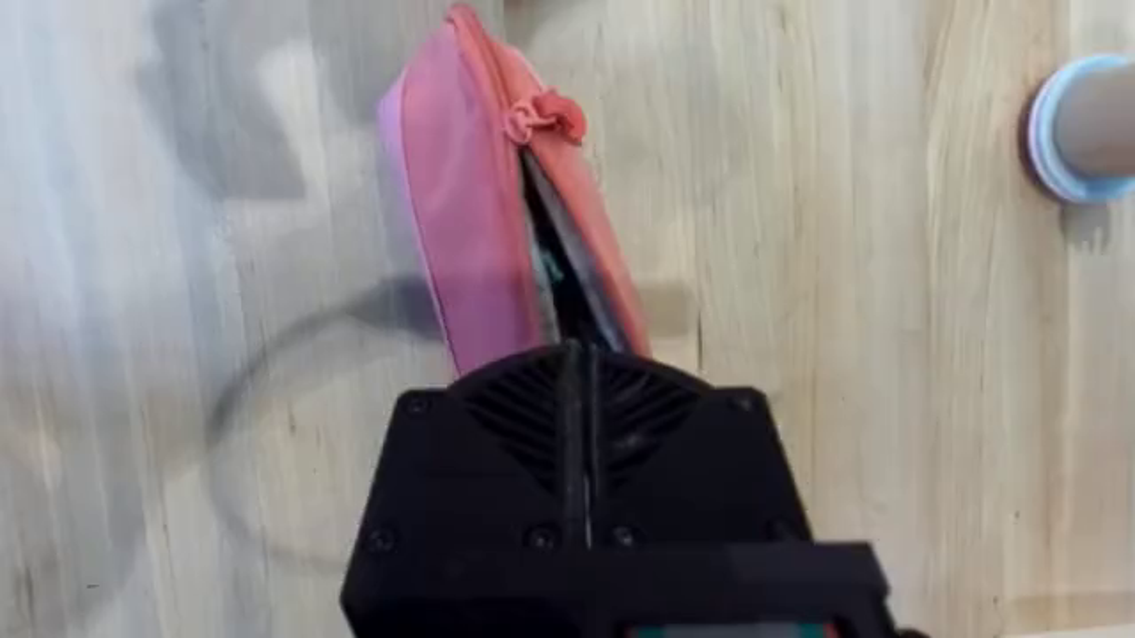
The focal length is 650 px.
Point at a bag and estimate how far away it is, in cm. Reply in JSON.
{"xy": [483, 132], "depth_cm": 23.2}
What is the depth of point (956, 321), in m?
0.37
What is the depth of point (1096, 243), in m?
0.38
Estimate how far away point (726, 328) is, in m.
0.35
